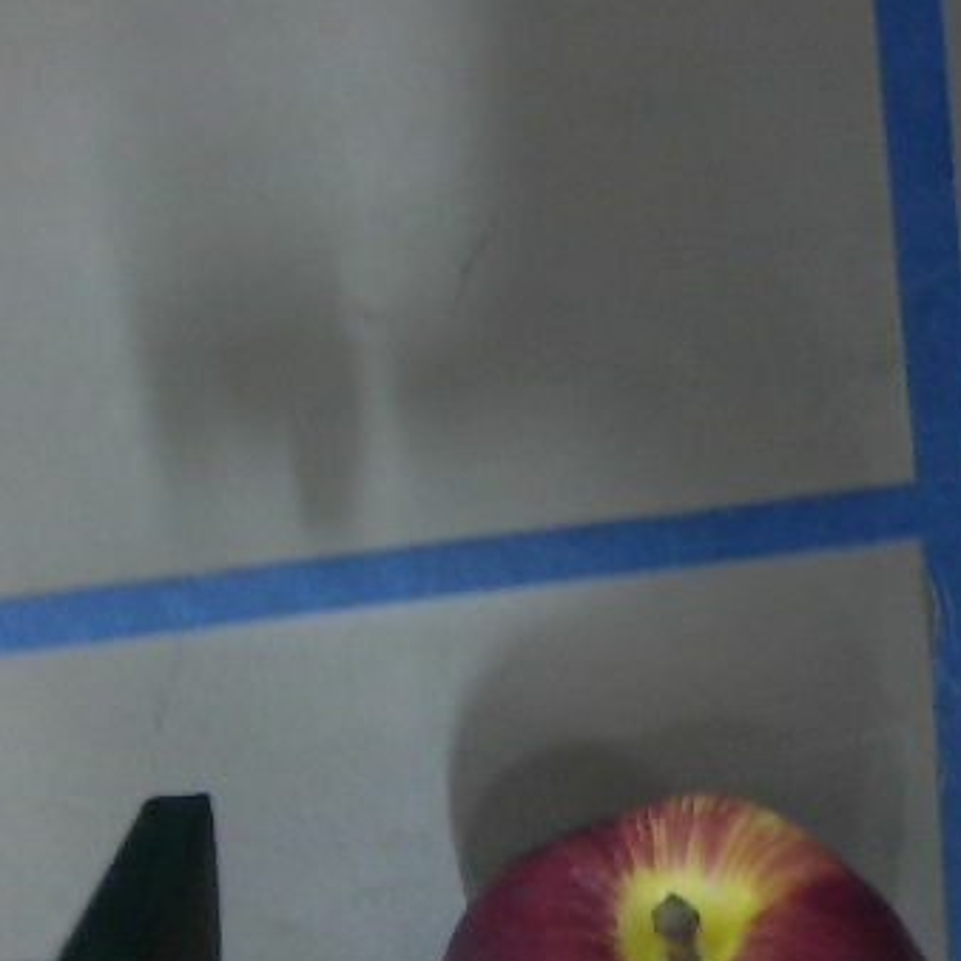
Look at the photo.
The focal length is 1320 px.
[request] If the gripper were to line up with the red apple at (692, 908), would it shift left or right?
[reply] It's right for the red apple at (692, 908).
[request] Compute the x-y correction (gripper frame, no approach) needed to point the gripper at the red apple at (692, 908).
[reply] Go 1.3 cm right and 2.4 cm down.
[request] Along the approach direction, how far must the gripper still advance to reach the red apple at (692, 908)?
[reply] Roughly 2.3 cm.
